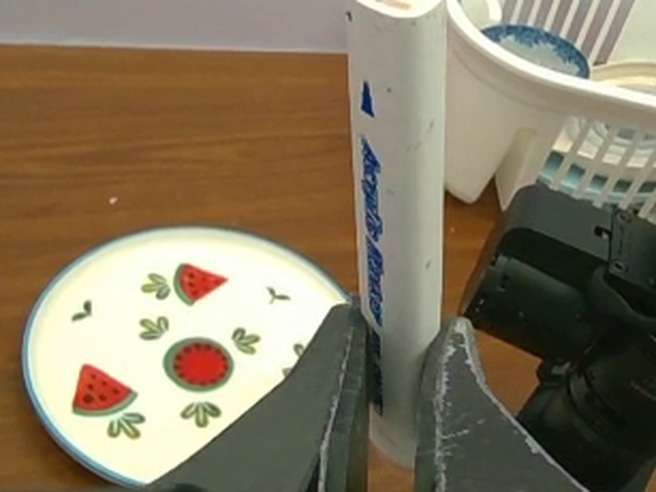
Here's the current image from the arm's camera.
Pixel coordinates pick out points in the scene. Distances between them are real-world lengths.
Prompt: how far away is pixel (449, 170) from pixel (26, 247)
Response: My estimate is 32.7 centimeters.

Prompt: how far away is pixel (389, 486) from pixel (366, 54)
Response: My estimate is 5.0 centimeters.

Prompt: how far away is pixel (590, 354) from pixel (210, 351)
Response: My estimate is 25.2 centimeters.

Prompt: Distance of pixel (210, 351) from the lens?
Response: That's 53.6 centimeters.

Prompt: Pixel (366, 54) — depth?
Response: About 9.9 centimeters.

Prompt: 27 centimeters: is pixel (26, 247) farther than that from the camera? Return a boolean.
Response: true

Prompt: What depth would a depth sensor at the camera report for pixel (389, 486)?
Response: 7.8 centimeters, roughly.

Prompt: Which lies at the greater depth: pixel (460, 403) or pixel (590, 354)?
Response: Pixel (590, 354), I'd say.

